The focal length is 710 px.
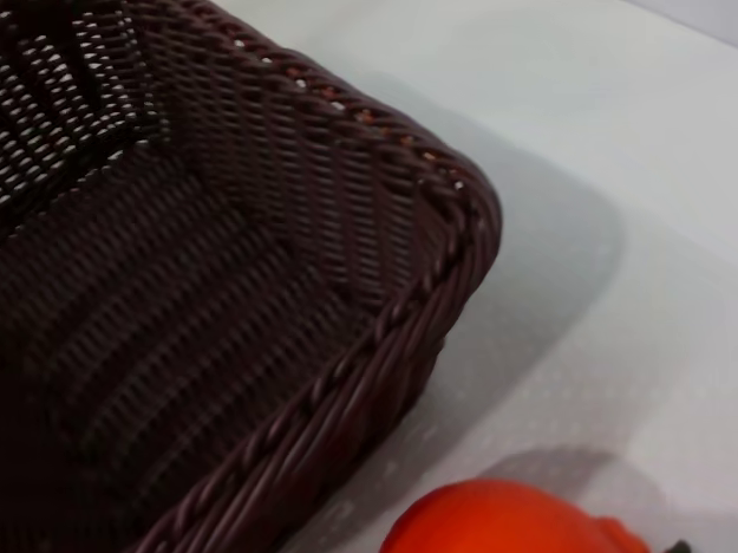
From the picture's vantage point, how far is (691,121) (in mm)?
447

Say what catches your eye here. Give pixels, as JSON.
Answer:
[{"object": "orange", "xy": [511, 527]}]

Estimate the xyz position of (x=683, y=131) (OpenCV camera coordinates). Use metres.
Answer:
(0.194, -0.089, 0.444)

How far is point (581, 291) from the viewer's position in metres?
0.41

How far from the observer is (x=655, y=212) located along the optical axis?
0.42 metres

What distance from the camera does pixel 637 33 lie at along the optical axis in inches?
19.25

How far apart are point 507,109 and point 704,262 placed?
161 mm

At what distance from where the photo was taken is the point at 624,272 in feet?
1.34

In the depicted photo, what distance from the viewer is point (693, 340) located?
382 millimetres

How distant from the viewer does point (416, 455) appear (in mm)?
381

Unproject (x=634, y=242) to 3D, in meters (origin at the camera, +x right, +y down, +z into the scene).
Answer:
(0.154, -0.020, 0.415)

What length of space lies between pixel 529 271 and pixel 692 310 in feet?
0.29

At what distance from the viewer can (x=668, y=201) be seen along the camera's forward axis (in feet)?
1.39

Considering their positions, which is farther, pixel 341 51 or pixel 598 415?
pixel 341 51

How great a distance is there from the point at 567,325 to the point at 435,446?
0.329 feet

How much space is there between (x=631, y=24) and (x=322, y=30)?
8.77 inches
